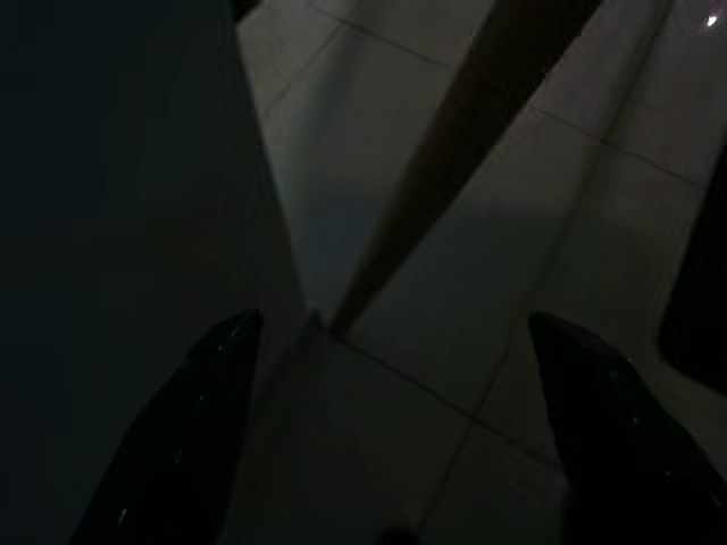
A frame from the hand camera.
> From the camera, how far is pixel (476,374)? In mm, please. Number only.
730
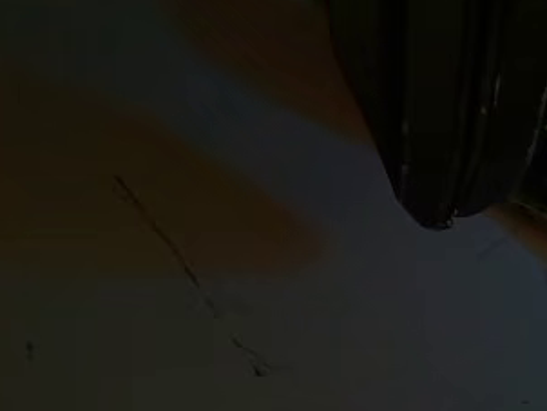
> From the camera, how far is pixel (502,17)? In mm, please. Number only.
72
